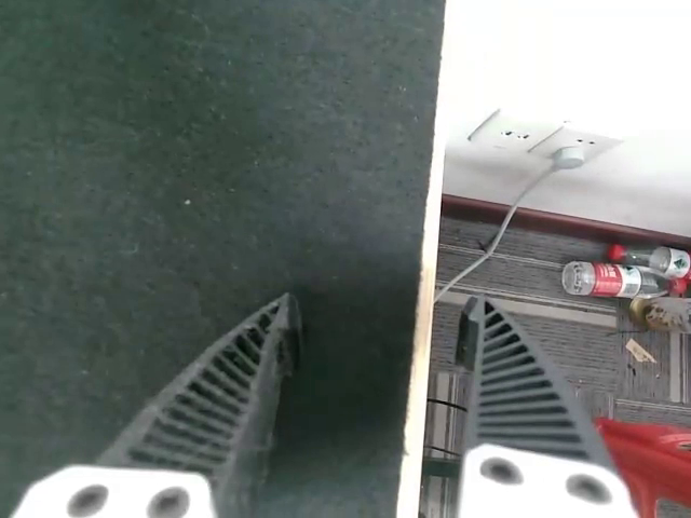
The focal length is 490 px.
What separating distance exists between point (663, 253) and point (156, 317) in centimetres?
147.1

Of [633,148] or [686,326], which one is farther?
[686,326]

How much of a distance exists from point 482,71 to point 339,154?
2.192 ft

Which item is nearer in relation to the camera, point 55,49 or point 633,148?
point 55,49

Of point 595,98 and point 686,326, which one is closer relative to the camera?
point 595,98

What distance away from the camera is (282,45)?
0.16 meters

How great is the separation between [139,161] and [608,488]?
5.53 inches

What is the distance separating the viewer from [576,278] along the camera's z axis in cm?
125.5

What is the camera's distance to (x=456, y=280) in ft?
4.04

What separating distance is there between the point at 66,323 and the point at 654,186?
1185 millimetres

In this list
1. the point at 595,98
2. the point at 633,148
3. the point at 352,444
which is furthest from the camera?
the point at 633,148

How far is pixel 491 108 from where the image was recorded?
32.93 inches

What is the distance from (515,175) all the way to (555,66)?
1.330 feet

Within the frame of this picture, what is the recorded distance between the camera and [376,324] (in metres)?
0.15

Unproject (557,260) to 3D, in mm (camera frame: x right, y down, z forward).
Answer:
(575, 22, 1294)

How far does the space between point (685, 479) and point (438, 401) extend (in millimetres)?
484

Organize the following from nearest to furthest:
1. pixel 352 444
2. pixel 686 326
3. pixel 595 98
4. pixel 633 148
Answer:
pixel 352 444 < pixel 595 98 < pixel 633 148 < pixel 686 326

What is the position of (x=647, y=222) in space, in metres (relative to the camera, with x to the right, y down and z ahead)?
(0.793, -0.075, 1.267)

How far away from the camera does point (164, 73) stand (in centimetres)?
15.2

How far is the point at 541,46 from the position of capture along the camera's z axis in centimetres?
66.4

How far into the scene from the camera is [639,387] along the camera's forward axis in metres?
1.28

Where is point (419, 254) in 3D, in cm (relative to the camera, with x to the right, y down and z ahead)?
(2.5, 0.1, 15.3)

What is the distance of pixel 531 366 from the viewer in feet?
0.32
